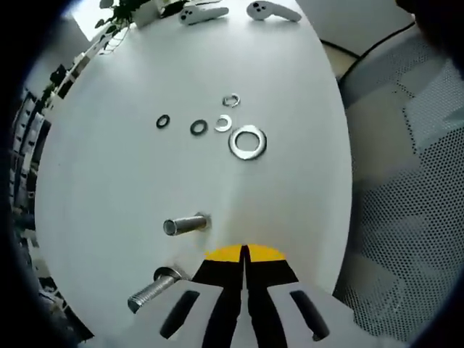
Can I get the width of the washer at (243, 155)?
Around 4 cm across.
